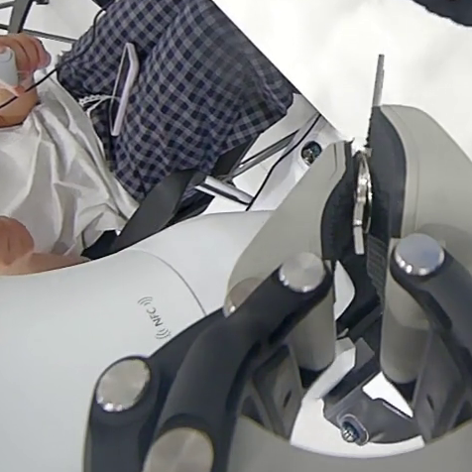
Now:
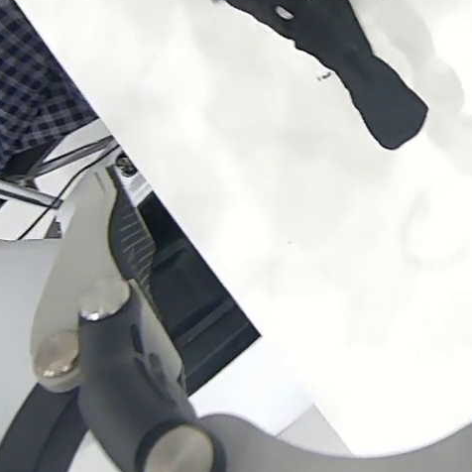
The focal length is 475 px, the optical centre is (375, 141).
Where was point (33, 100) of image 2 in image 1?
[234, 105]
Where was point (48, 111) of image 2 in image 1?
[246, 113]
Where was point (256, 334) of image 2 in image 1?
hidden
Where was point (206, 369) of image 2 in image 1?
hidden
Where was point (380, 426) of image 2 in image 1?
out of view
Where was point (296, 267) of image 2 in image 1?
out of view
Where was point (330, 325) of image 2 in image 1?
out of view
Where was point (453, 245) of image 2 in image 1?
out of view
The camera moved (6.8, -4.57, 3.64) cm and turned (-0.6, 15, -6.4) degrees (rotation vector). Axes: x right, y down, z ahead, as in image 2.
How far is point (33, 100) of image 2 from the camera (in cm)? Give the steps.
Match in image 1: (234, 105)
Lens distortion: too large to triangulate
Depth ≈ 65.9 cm
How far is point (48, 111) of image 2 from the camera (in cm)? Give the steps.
Match in image 1: (246, 113)
Lens distortion: too large to triangulate
Depth ≈ 68.7 cm
